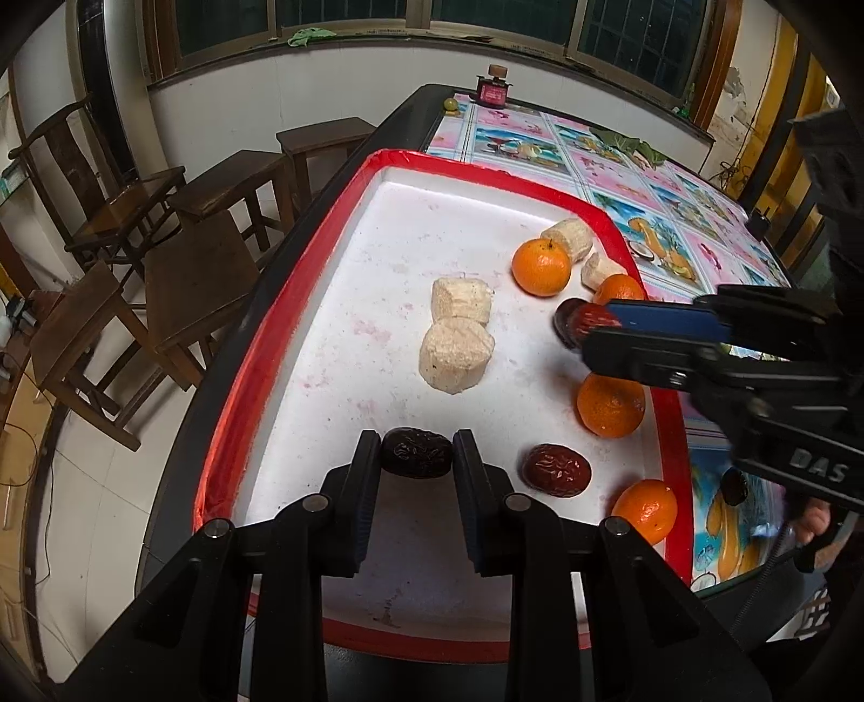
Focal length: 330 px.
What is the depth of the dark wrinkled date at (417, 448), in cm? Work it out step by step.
True span ≈ 1.8 cm
Endpoints: (412, 478), (421, 429)
Span in pixels = √((421 − 412)² + (478 − 429)²) = 50 px
Distance = focal length × true span / span in pixels = 330 × 1.8 / 50 = 11.9 cm
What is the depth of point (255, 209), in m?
1.134
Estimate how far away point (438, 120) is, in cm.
40.9
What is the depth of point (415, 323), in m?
0.176
